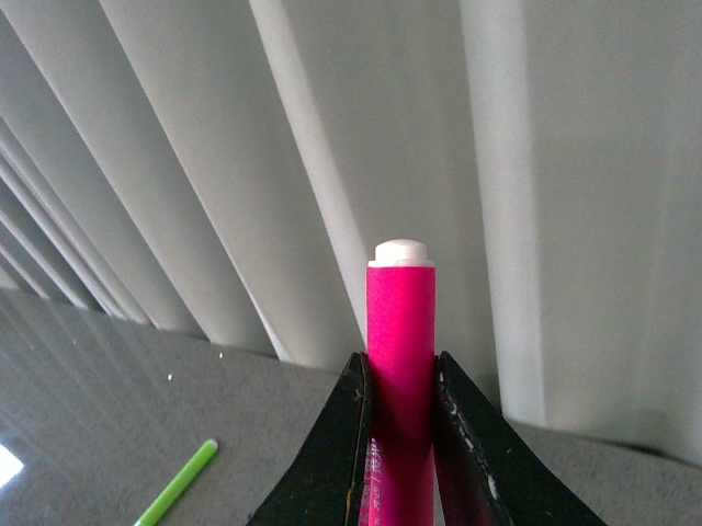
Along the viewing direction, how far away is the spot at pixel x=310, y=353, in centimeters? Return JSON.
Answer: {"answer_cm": 55.3}
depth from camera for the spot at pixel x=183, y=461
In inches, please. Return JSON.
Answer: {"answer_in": 18.9}
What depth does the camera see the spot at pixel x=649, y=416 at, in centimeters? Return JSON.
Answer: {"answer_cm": 39.7}
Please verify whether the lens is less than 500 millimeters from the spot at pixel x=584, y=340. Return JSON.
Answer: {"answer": true}
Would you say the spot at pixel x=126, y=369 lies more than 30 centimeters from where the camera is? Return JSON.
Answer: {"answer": true}
